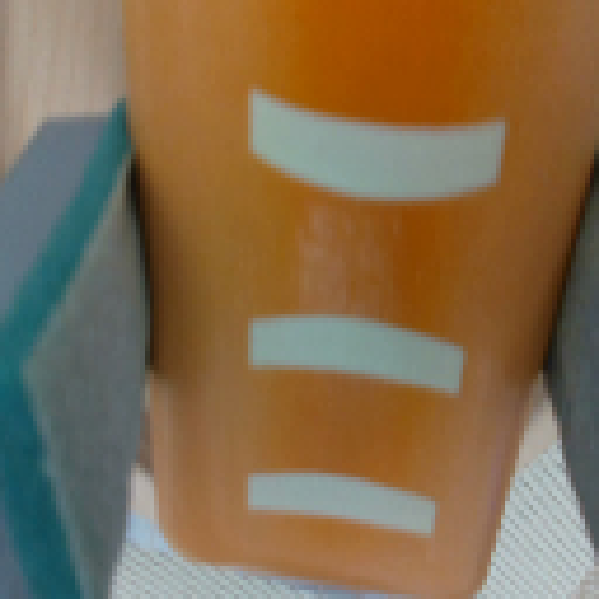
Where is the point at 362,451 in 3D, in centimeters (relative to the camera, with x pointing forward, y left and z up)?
(7.1, -0.8, -1.4)

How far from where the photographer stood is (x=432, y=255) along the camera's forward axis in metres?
0.061

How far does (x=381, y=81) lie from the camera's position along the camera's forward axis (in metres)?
0.054

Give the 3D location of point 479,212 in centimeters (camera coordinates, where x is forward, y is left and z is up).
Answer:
(5.9, -1.9, 0.7)

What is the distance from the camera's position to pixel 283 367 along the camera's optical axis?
0.067m

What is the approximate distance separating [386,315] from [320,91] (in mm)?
20

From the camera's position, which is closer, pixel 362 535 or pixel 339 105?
pixel 339 105

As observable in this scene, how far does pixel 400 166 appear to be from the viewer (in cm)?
5.7

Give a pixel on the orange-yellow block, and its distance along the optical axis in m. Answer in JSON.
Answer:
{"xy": [353, 283], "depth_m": 0.062}

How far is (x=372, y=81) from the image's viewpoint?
0.177 ft

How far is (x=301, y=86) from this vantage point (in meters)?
0.054

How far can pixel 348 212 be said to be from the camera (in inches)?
2.32

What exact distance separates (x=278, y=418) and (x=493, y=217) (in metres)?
0.030

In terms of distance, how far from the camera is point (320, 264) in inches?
2.43

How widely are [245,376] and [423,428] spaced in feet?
0.072
